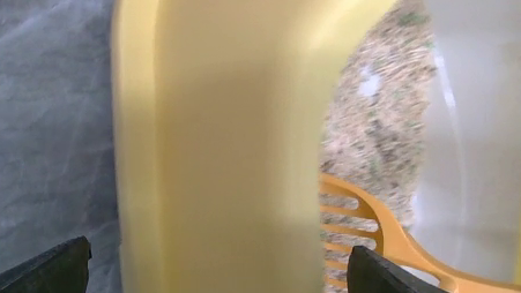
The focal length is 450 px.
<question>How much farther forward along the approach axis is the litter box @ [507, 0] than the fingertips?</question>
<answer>~187 millimeters</answer>
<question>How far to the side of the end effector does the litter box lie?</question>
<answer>169 millimeters right</answer>
